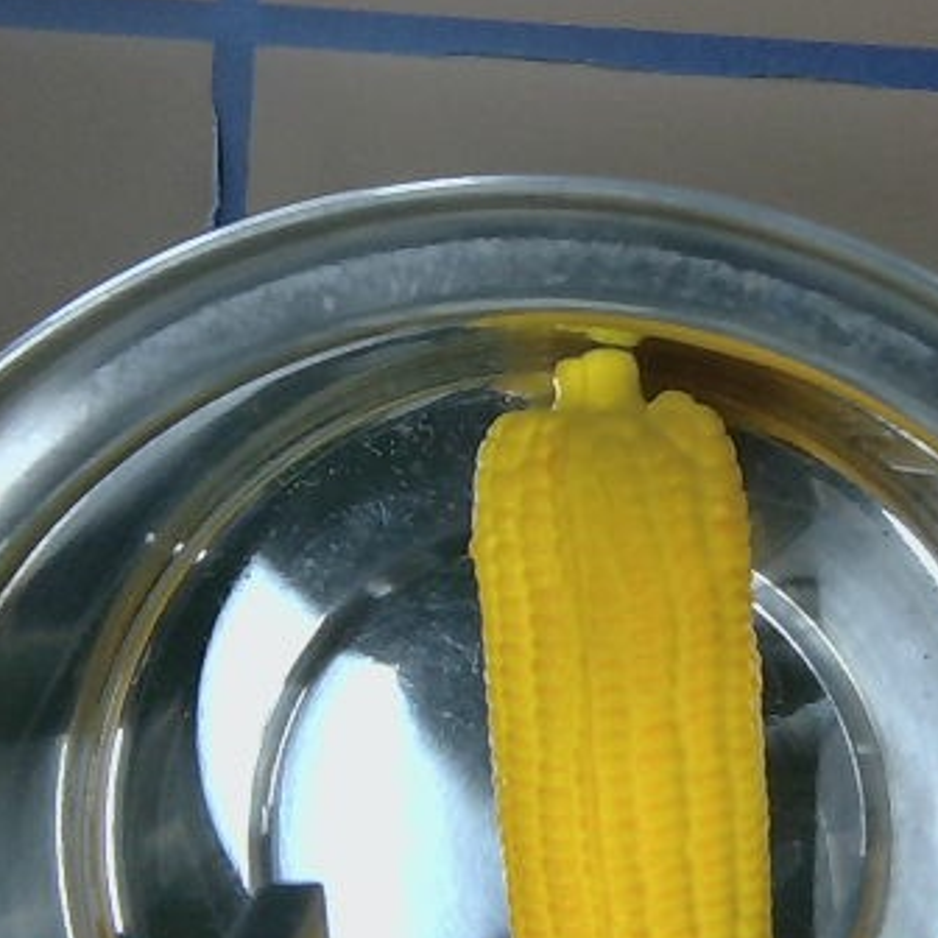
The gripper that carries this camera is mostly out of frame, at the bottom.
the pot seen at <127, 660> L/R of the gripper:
left
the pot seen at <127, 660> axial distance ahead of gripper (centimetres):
9
